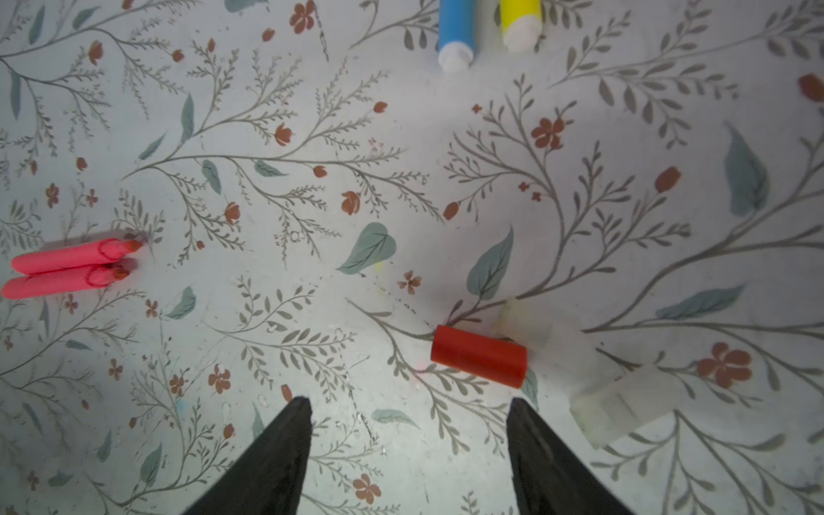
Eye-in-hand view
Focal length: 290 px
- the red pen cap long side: 38 mm
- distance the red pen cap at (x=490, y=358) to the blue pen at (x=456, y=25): 131 mm
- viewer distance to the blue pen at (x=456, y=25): 122 mm
